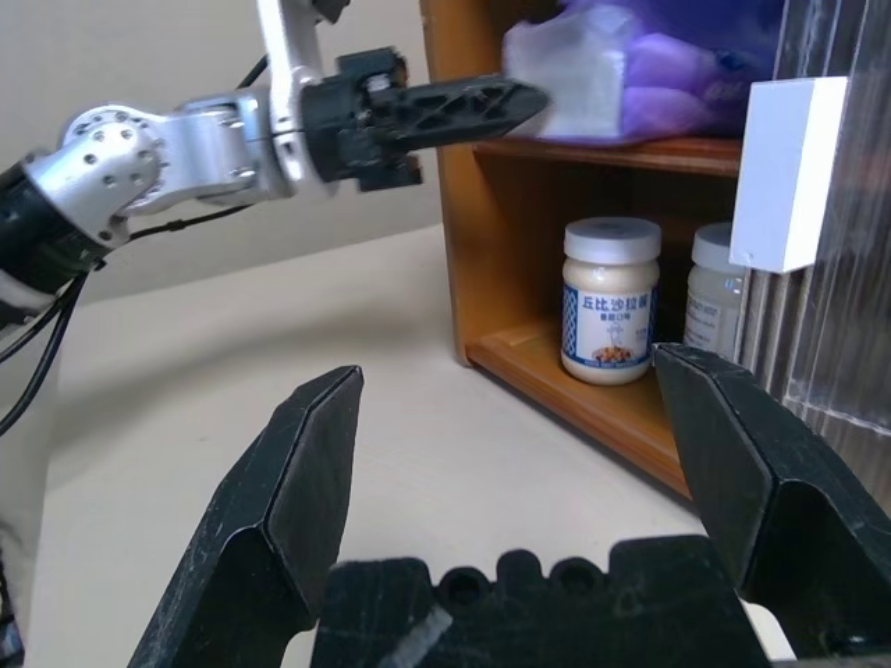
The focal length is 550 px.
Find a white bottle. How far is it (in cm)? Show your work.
Position in the image: (610, 270)
Edges: (605, 384), (613, 218)
Size in pixels = sqrt((613 - 605)^2 + (384 - 218)^2) = 166 px
Actual size: about 9.9 cm
Depth = focal length * actual size / size in pixels = 550 * 9.9 / 166 = 32.8 cm
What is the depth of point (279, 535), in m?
0.07
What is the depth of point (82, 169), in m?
0.26
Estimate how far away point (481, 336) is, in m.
0.39
